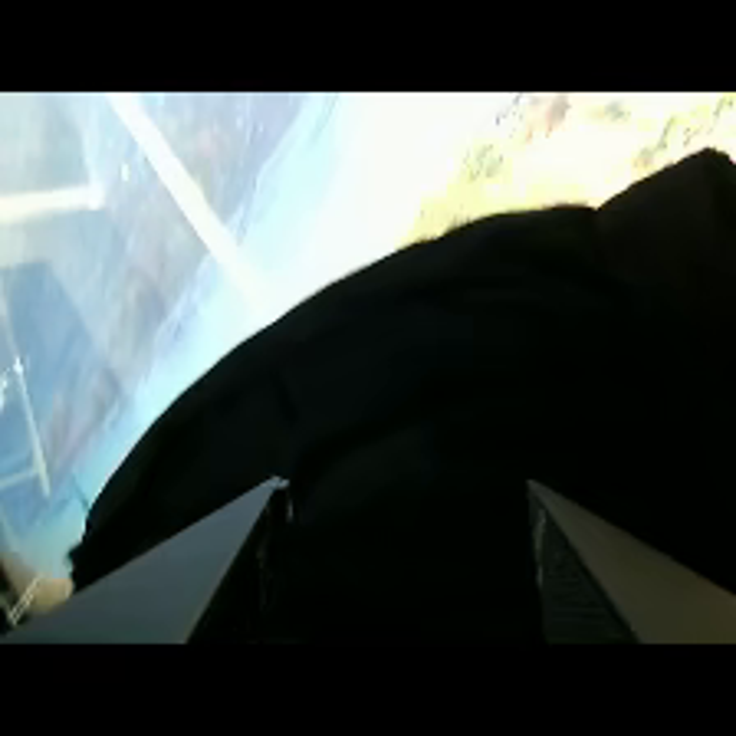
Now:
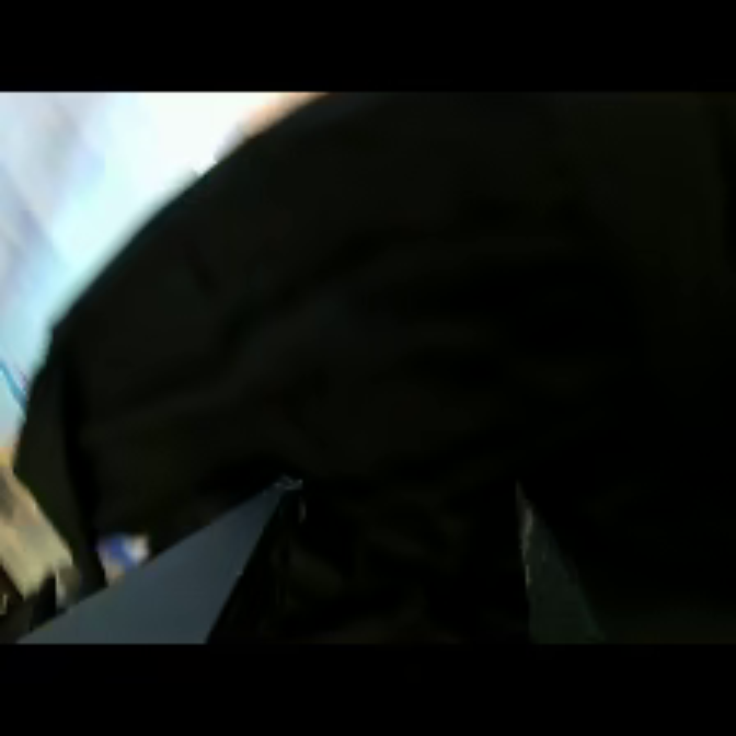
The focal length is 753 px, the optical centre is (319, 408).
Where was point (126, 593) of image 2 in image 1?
on the gripper
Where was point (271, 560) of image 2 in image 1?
on the gripper
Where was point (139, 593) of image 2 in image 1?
on the gripper
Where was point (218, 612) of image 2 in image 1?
on the gripper
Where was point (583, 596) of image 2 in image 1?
on the gripper
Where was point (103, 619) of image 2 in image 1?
on the gripper
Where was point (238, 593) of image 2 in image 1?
on the gripper
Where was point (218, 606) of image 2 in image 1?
on the gripper
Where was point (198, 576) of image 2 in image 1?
on the gripper
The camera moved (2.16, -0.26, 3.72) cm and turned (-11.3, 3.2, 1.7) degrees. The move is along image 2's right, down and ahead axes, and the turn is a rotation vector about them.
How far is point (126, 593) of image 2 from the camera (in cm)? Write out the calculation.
Match in image 1: it moves with the camera, so can't triangulate
Depth by eye ≈ 11.2 cm
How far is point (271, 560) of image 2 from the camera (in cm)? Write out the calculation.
Match in image 1: it moves with the camera, so can't triangulate
Depth by eye ≈ 14.2 cm
